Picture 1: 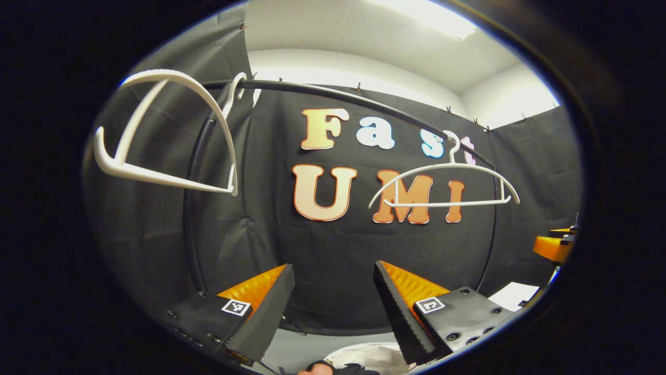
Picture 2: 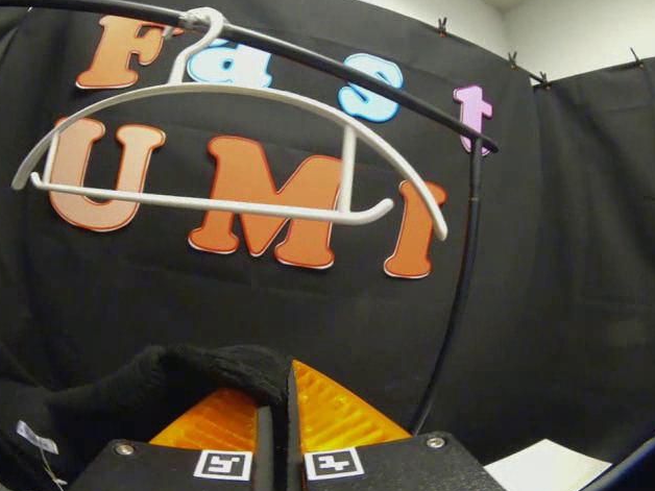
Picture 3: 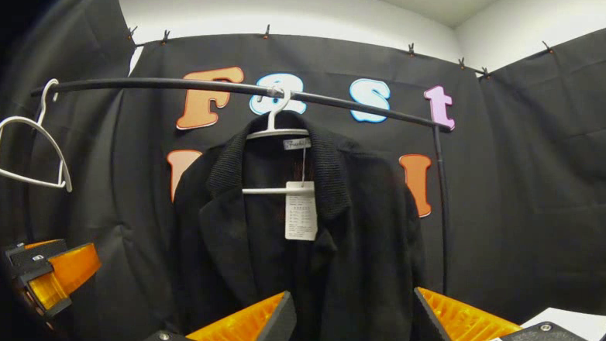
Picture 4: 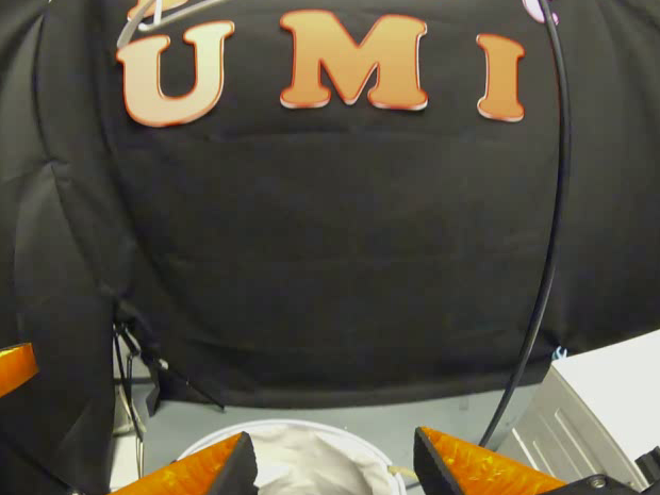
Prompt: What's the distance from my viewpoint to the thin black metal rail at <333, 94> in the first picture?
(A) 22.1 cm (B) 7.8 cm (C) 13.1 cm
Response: A

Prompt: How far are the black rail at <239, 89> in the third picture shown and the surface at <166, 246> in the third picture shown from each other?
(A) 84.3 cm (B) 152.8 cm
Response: A

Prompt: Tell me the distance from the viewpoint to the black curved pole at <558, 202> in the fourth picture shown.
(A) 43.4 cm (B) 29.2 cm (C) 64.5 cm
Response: A

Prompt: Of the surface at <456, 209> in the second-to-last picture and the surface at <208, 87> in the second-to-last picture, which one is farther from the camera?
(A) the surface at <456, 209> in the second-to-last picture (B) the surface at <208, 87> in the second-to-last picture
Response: A

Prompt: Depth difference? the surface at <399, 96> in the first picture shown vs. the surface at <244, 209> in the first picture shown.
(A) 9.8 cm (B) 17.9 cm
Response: B

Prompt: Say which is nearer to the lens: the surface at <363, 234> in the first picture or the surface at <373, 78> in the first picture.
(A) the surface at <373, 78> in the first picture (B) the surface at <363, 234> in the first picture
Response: B

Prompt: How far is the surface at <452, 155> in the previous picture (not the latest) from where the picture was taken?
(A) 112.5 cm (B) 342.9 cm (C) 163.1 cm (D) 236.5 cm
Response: A

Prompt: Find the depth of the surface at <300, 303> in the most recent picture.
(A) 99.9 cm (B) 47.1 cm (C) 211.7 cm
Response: A

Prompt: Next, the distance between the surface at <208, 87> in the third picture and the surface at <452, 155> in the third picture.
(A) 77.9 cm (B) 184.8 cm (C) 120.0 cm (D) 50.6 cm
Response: C

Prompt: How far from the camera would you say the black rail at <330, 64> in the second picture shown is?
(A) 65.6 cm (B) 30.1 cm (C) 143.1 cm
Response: B

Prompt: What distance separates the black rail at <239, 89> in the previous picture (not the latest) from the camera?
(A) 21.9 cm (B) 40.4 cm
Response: B

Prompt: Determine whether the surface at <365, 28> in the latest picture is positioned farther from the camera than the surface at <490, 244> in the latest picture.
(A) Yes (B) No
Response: B

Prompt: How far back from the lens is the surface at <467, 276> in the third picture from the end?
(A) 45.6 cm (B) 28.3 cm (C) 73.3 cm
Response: A

